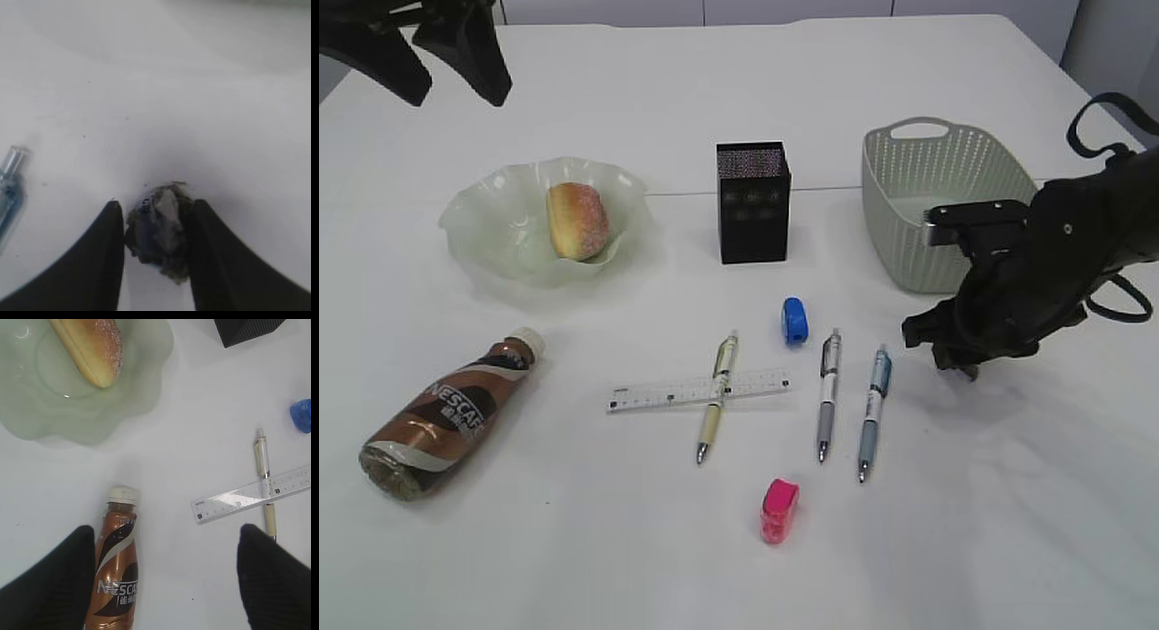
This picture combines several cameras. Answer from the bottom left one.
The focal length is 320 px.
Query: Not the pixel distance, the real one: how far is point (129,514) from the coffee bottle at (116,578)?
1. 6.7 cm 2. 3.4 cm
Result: 1.
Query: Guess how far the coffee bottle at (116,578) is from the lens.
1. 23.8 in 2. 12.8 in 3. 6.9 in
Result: 2.
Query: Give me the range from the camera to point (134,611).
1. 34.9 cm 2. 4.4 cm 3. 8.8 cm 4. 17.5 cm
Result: 1.
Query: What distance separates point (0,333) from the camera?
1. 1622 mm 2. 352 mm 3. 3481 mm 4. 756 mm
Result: 2.
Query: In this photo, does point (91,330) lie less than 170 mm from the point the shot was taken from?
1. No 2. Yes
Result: 1.
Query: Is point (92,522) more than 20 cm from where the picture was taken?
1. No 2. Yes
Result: 2.
